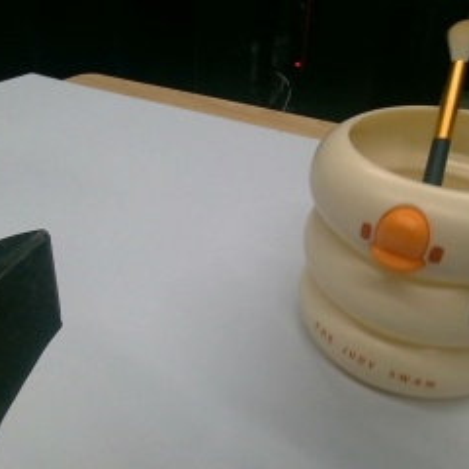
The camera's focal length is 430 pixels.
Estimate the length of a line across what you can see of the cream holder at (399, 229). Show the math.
Physical size ≈ 12.4 cm
Edge pixels: (436, 398), (464, 110)
Size in the image = √((464 − 436)² + (398 − 110)²) = 289 px
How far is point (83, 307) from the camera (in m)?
0.23
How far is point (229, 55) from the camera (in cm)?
150.3
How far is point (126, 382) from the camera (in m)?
0.19
